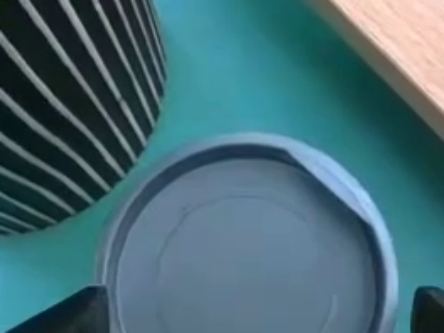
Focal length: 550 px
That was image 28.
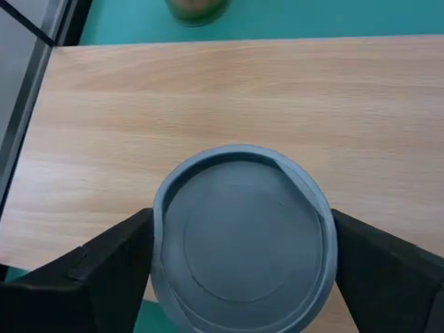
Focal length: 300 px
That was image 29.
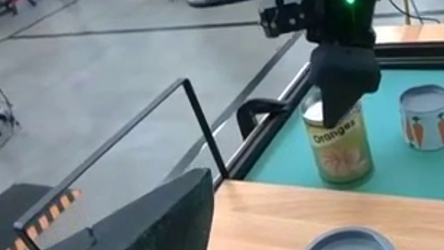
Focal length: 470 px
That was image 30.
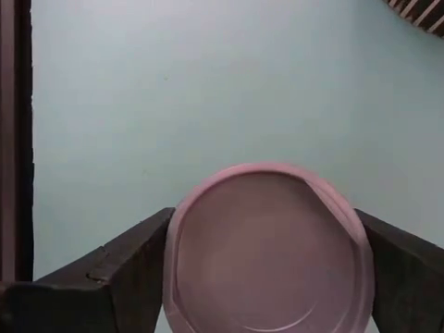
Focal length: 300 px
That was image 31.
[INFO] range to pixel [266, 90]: 15 centimetres
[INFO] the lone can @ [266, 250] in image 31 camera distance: 9 centimetres
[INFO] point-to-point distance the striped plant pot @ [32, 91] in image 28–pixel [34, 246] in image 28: 10 centimetres
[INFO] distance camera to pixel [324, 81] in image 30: 40 centimetres
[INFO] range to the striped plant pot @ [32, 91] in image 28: 13 centimetres
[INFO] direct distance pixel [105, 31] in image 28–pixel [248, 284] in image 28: 8 centimetres
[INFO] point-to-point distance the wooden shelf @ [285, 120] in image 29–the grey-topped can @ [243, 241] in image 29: 12 centimetres
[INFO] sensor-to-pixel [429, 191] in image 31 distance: 14 centimetres
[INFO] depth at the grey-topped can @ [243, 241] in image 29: 11 centimetres
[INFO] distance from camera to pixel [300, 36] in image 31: 15 centimetres
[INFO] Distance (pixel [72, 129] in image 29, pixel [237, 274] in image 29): 21 centimetres
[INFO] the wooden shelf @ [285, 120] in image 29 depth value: 21 centimetres
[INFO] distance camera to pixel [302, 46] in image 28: 23 centimetres
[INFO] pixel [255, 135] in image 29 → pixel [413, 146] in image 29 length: 10 centimetres
